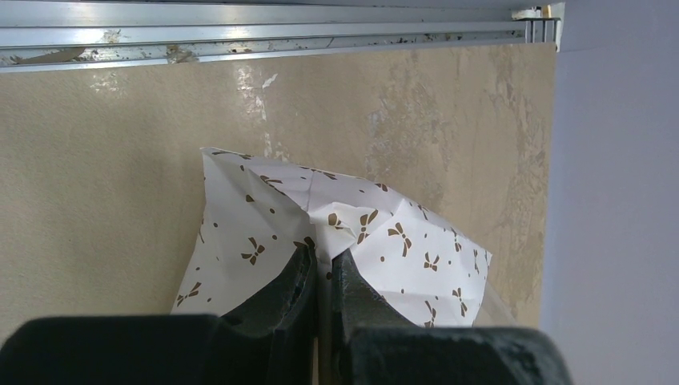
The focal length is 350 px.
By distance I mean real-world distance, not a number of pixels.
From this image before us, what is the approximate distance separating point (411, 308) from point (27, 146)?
220 mm

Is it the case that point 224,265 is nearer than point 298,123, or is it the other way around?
point 224,265

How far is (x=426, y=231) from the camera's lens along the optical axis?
19.2 centimetres

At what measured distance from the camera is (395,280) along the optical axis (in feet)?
0.58

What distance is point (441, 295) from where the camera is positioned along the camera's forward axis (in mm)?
199

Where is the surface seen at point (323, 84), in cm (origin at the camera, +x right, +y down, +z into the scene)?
(-1.7, -8.8, 27.3)

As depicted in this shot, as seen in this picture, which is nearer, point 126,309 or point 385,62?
point 126,309

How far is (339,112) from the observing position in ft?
0.94

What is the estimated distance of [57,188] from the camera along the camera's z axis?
0.627 feet

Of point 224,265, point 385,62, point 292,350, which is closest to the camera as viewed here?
point 292,350

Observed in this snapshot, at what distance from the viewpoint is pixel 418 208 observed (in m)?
0.19

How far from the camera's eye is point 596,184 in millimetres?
478

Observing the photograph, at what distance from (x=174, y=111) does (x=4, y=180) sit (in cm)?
9.2

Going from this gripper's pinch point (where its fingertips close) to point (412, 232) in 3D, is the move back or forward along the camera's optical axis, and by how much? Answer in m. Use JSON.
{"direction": "forward", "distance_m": 0.035}

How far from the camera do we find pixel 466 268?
0.22m

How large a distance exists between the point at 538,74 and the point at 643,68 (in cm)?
11.3

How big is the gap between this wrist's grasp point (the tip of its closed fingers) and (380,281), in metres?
0.04

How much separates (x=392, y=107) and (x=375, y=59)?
0.149 ft

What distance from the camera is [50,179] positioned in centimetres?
18.9

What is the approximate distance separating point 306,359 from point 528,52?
0.47 meters

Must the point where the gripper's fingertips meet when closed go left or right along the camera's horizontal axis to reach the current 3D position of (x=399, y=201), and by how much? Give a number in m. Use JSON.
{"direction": "right", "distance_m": 0.036}

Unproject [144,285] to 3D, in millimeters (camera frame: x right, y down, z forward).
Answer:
(-132, 59, 225)

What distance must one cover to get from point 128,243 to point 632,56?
562mm

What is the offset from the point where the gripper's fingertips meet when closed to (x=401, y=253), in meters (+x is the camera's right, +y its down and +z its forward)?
(0.037, 0.005, 0.030)

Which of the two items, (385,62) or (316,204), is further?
(385,62)

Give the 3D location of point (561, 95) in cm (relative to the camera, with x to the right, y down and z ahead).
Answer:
(30.9, -14.2, 48.6)

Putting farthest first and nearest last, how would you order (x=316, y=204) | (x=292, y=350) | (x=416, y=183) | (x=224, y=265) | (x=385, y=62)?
(x=416, y=183)
(x=385, y=62)
(x=224, y=265)
(x=316, y=204)
(x=292, y=350)
